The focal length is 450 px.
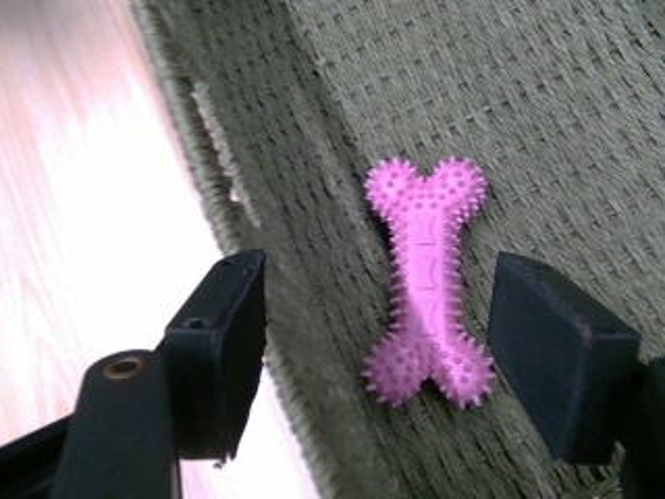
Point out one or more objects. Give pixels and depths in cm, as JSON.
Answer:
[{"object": "bone", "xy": [427, 277], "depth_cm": 20.5}]

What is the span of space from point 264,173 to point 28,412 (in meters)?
0.198

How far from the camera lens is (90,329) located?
0.880ft

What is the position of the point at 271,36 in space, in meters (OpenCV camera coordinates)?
(-0.038, -0.134, 0.284)

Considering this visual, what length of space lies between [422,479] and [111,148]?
0.268 metres

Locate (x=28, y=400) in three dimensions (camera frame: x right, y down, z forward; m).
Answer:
(-0.180, 0.089, 0.266)

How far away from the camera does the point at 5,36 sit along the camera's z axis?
333mm

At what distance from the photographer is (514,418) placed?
21.3 centimetres

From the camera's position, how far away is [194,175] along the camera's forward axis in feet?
0.454

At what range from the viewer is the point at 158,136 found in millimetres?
288

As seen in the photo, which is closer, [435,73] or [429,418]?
[429,418]

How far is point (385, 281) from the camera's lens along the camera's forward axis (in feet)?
0.777

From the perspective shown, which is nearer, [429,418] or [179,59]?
[179,59]

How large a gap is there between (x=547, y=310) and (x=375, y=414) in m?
0.162

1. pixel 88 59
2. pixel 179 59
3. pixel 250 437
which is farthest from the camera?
pixel 88 59

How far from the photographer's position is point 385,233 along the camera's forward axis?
243mm

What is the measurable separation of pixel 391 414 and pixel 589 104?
0.626ft

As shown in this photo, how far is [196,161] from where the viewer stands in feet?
0.456
